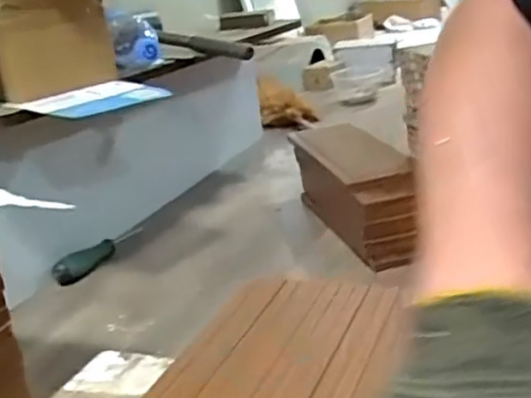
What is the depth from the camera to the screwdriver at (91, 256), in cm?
93.5
